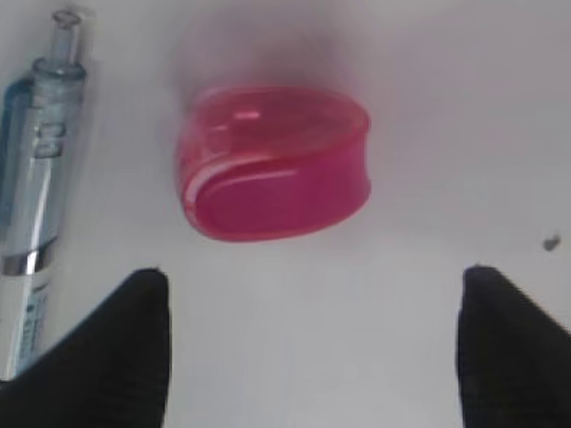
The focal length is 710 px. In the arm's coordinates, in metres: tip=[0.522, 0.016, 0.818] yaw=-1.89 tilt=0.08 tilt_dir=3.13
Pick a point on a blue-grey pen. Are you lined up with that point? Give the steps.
Blue-grey pen: at (39, 119)
Where the gripper would land: (313, 250)
Gap right in the picture ≈ -0.058 m
Gap up in the picture ≈ 0.018 m
Picture right, in the arm's axes = (cos(yaw), sin(yaw)) = (cos(-1.89), sin(-1.89)) = (-0.314, -0.949)
Picture up, in the arm's axes = (-sin(yaw), cos(yaw)) = (0.949, -0.314)
Move = gap right × picture right + gap up × picture up = -0.058 × (-0.314, -0.949) + 0.018 × (0.949, -0.314) = (0.035, 0.049) m
New position = tip + move = (0.522, 0.016) + (0.035, 0.049) = (0.557, 0.065) m
Length of the move = √(0.035² + 0.049²) = 0.060 m
Lined up (within 0.02 m)? 0.060 ≥ 0.02, so no
